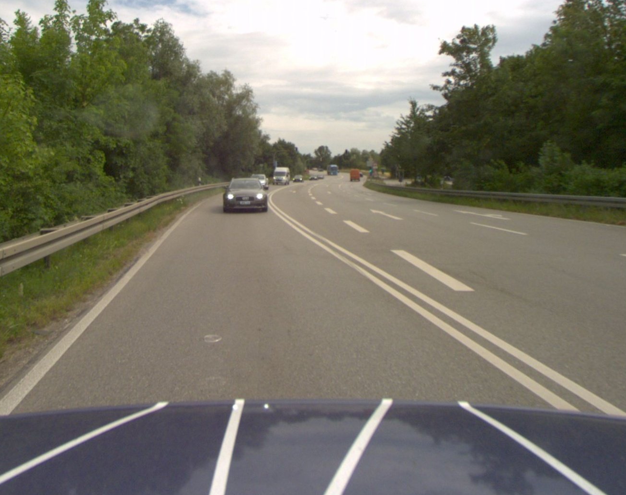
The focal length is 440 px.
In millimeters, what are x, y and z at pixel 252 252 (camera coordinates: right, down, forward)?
(-1381, 105, 9415)

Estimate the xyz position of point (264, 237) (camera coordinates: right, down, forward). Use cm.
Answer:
(-136, -26, 1147)

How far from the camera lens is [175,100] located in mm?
28678

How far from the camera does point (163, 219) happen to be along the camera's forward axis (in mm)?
14828

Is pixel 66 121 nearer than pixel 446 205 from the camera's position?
Yes

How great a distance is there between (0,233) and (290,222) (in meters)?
9.47

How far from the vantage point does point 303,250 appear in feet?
32.2

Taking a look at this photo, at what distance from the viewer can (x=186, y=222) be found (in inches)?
590

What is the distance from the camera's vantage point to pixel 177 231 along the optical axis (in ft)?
41.4

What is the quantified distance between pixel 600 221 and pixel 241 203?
39.4 ft

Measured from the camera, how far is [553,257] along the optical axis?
9.48 m

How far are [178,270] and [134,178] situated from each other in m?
12.9

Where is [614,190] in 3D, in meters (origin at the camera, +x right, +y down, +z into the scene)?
(10.50, -2.17, 17.48)

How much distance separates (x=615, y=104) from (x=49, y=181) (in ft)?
80.3

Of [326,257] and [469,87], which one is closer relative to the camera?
[326,257]

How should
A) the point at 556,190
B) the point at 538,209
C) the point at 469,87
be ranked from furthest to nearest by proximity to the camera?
the point at 469,87, the point at 556,190, the point at 538,209

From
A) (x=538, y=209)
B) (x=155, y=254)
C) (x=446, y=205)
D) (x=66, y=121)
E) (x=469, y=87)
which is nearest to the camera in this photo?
(x=155, y=254)

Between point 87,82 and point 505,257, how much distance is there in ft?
42.8

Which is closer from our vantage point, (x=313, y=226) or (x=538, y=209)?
(x=313, y=226)

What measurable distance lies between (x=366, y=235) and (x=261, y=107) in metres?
44.9

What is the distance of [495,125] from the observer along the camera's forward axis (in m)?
27.7

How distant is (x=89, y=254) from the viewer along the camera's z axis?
8.06 metres

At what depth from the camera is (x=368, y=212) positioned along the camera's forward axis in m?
19.3
